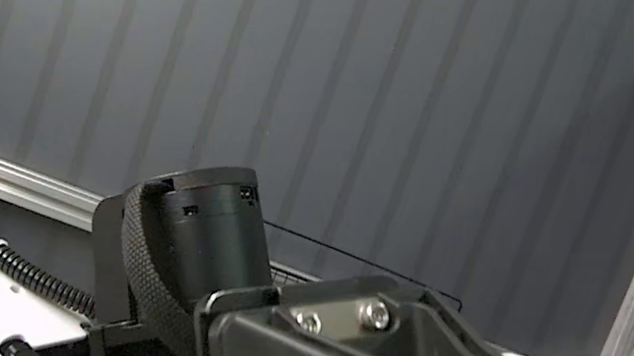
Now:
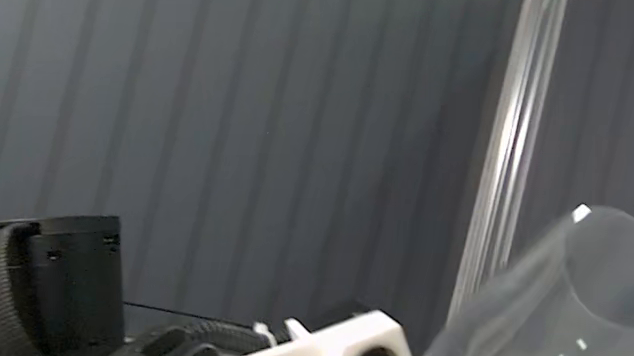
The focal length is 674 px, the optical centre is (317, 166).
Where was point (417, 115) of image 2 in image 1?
[613, 74]
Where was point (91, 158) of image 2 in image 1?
[259, 76]
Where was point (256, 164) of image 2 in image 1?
[424, 105]
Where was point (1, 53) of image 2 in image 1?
out of view
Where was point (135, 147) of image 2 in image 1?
[302, 71]
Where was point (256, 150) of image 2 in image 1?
[426, 90]
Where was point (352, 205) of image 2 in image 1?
[524, 164]
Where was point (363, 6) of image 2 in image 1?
out of view
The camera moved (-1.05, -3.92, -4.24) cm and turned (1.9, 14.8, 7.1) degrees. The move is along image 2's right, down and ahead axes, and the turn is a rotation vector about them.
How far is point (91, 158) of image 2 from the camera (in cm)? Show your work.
Match in image 1: (259, 76)
Lens distortion: small, but non-square pixels can throw off triangulation
Estimated depth ≈ 73.4 cm
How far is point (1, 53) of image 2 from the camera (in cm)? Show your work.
Match in image 1: out of view, so can't triangulate
Estimated depth ≈ 69.2 cm
